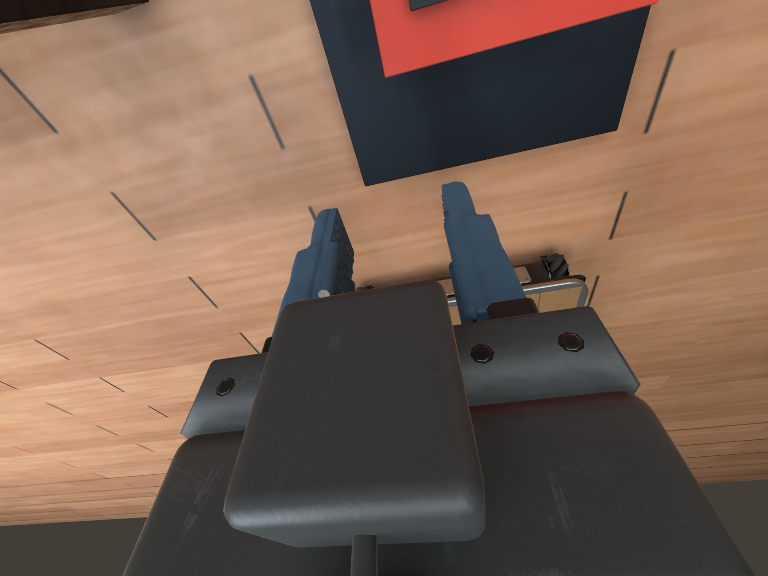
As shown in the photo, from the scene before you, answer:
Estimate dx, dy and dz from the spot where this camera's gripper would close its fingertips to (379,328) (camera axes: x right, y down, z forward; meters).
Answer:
(-0.006, 0.039, -0.104)

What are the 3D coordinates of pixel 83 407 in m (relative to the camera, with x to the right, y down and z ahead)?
(-1.361, 0.541, 1.443)

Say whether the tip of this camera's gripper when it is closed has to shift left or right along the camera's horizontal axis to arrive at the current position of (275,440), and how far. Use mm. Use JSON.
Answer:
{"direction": "left", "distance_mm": 19}

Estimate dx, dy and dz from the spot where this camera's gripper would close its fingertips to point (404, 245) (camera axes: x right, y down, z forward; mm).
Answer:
(47, -75, 649)

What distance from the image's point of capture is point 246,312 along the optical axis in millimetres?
984

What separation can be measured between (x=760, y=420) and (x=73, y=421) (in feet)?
11.132

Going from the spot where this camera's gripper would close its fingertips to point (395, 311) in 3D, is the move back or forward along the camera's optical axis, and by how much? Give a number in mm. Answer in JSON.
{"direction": "back", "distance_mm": 102}

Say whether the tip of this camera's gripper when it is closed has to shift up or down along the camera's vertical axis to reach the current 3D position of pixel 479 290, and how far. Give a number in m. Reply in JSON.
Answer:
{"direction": "down", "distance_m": 0.033}

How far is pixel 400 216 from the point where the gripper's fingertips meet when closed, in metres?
0.605

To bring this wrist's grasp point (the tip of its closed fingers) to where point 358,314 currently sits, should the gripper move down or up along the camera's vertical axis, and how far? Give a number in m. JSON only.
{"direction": "down", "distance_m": 0.037}

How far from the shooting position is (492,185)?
690 mm

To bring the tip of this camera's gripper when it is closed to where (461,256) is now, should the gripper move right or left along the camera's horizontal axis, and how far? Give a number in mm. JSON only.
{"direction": "right", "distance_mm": 21}

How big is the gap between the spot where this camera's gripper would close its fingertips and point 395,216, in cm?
60.5

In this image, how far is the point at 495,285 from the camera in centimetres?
9.2

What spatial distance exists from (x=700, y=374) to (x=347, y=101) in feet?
5.400

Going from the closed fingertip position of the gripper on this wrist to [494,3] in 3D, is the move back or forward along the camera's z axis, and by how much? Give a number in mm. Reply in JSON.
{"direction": "forward", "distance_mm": 185}

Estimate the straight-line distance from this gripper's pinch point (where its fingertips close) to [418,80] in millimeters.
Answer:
486

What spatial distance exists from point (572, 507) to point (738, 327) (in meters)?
1.526

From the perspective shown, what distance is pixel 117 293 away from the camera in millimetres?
921

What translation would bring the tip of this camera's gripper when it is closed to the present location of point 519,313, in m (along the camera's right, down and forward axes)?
(0.030, 0.039, -0.072)
